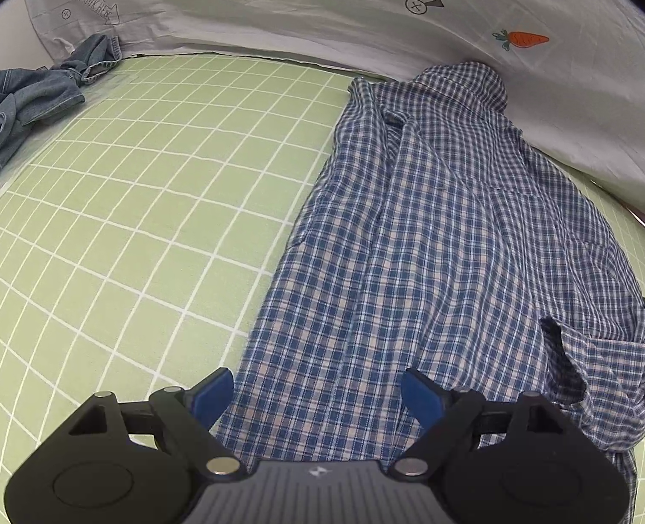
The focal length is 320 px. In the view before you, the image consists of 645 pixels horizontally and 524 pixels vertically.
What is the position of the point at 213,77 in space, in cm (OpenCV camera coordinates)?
(-15.4, -27.0, 38.0)

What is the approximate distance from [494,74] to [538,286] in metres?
0.285

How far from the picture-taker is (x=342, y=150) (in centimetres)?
26.1

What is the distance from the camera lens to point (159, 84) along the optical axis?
370mm

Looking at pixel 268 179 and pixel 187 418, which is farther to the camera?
pixel 268 179

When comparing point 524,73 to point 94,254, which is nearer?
point 94,254

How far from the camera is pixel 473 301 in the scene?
0.629 ft

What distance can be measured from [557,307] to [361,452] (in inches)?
8.10

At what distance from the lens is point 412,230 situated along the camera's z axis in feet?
0.721

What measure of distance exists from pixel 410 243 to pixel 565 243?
0.636 ft

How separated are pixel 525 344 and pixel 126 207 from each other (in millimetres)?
343

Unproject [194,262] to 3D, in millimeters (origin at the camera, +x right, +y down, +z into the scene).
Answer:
(-97, -1, 227)

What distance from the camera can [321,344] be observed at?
0.178 metres

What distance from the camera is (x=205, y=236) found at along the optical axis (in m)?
0.240

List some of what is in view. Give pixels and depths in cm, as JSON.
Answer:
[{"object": "green gridded sheet", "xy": [125, 210], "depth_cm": 24.6}, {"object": "checked shirt", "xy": [423, 243], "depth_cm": 21.3}]

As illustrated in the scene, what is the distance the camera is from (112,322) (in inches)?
7.62

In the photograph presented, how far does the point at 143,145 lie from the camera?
11.55 inches
